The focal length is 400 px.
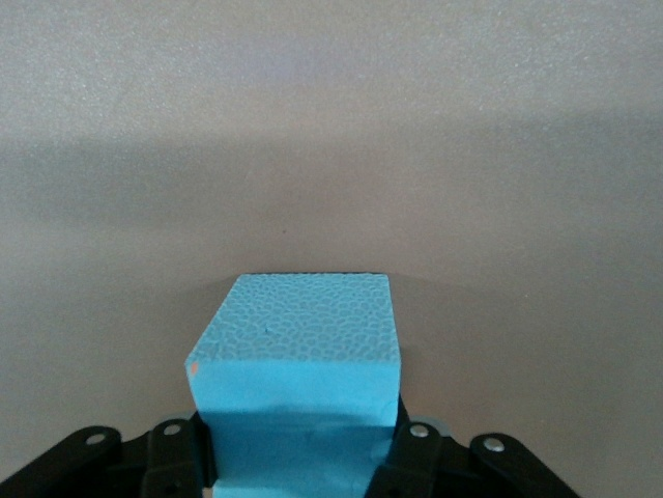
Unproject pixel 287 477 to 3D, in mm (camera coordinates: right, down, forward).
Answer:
(-14, 68, 120)

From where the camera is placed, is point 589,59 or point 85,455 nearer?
point 85,455

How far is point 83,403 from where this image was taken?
18.5cm

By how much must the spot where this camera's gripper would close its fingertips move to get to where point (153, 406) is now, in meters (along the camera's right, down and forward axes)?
(-0.073, 0.008, 0.019)

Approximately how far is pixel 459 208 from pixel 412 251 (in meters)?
0.023

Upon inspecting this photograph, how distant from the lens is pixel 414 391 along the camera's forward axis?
0.571ft

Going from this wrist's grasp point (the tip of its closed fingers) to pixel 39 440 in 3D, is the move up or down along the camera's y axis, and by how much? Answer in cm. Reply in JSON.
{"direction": "down", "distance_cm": 2.8}

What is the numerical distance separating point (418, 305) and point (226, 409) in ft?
0.272

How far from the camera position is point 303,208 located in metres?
0.150

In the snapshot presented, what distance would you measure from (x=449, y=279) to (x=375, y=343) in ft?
0.184

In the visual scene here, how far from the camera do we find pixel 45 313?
0.170 metres

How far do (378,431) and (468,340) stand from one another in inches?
2.70

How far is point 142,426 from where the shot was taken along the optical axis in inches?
7.40

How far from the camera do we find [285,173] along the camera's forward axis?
0.146 meters

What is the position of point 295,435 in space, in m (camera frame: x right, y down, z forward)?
(-0.011, 0.052, 0.115)

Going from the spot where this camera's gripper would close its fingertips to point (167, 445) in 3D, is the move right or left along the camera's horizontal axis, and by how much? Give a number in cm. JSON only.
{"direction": "left", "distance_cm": 3.4}

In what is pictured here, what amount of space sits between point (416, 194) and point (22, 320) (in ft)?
0.569

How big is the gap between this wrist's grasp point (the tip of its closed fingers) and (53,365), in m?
0.117

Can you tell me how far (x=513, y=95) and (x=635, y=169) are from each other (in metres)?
0.052

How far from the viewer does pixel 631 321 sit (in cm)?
16.0

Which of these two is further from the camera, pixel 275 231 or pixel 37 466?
pixel 275 231

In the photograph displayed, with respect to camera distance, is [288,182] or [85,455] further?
[288,182]

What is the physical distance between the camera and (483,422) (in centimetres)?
17.9

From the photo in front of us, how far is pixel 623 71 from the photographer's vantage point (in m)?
0.131

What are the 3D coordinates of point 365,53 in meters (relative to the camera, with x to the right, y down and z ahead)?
(0.010, -0.066, 0.132)
